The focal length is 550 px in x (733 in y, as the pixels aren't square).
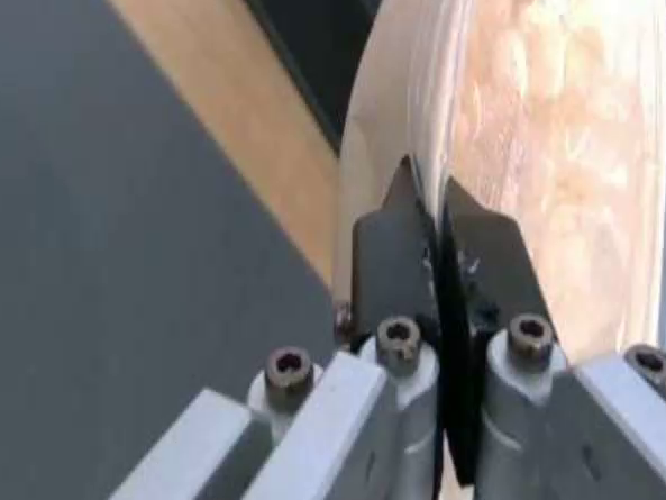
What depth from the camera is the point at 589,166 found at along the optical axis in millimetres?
191

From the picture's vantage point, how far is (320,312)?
388mm

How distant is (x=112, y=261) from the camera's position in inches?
11.40

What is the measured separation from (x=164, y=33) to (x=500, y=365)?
32.2 cm

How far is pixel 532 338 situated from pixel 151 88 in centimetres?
29.7

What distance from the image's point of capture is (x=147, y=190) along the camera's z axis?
0.316 metres

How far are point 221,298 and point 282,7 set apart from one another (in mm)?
176

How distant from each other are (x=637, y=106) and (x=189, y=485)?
0.186m

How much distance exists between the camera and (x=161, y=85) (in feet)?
1.131

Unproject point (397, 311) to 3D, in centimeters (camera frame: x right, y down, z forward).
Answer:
(1.2, 0.9, 10.4)

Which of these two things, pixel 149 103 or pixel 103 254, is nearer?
pixel 103 254

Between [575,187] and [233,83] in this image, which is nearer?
[575,187]

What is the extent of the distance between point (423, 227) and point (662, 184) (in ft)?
0.414

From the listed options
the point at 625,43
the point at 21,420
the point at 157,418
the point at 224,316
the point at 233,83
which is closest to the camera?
the point at 625,43

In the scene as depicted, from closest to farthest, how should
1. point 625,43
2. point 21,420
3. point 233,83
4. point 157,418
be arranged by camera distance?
1. point 625,43
2. point 21,420
3. point 157,418
4. point 233,83

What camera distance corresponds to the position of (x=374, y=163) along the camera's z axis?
16.9cm

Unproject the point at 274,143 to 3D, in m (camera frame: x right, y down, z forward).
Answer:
(-0.042, -0.060, 0.405)

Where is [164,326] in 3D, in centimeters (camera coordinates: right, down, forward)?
(-8.9, 3.0, 30.0)

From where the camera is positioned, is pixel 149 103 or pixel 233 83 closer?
pixel 149 103

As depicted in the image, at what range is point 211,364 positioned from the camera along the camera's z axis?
0.315 m

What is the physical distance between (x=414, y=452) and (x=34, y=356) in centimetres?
21.3

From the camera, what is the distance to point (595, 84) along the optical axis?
188mm

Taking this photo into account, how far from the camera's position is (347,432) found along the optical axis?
0.077 metres
